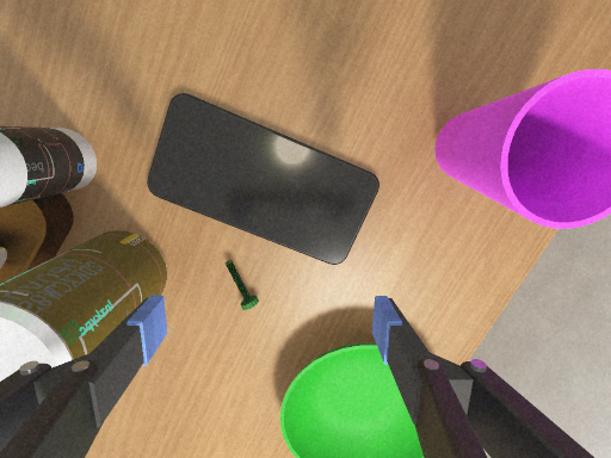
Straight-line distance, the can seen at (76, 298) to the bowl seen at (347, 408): 23.8 centimeters.
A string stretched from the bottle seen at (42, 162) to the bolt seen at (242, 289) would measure 15.1 centimeters.
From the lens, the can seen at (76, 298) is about 17.1 centimeters away.
